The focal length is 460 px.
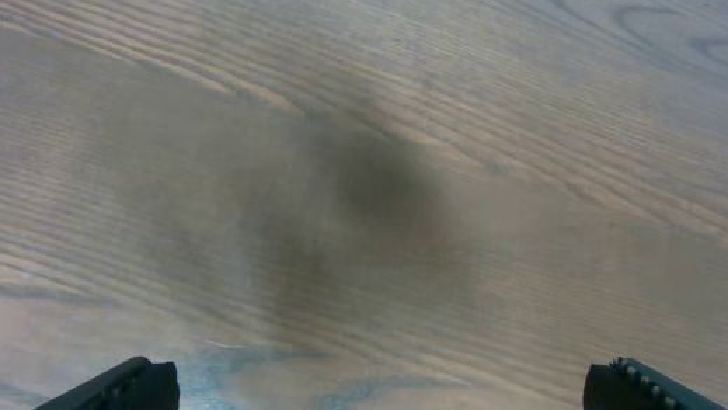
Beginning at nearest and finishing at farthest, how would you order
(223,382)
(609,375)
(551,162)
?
(609,375), (223,382), (551,162)

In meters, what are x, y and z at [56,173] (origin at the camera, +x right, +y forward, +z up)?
(-0.216, 0.331, 0.022)

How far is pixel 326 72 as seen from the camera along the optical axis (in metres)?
0.404

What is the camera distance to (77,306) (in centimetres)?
30.1

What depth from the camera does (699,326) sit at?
376mm

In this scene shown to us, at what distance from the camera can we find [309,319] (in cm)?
32.3

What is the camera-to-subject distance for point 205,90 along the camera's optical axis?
0.376 m

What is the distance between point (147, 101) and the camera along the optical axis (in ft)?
1.193

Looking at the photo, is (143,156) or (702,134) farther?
(702,134)

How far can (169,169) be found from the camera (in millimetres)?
346

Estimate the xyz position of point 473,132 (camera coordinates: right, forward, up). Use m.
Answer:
(0.099, 0.408, 0.065)

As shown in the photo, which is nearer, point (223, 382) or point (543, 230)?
point (223, 382)

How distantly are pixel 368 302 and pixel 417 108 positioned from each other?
0.585ft

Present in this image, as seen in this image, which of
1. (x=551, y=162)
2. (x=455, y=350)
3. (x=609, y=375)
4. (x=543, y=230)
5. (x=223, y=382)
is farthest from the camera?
(x=551, y=162)

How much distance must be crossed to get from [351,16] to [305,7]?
0.141ft

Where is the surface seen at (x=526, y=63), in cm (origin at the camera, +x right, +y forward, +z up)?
(16.2, 45.0, 14.0)

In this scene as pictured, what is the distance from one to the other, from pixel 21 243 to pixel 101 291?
61mm

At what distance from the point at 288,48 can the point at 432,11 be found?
5.95 inches

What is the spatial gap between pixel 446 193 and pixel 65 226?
281 mm

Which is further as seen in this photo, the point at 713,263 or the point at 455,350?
the point at 713,263

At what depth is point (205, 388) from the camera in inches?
11.63

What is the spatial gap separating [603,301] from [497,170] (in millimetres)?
142

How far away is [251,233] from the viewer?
0.339 m
